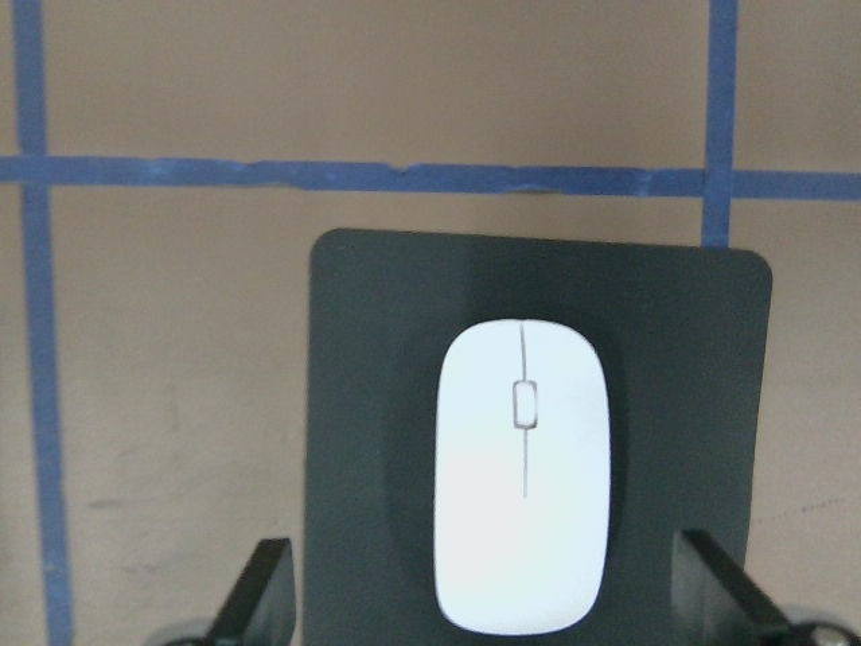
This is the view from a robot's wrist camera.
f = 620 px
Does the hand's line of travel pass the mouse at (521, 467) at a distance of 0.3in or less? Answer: No.
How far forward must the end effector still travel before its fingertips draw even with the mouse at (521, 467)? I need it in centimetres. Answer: 4cm.
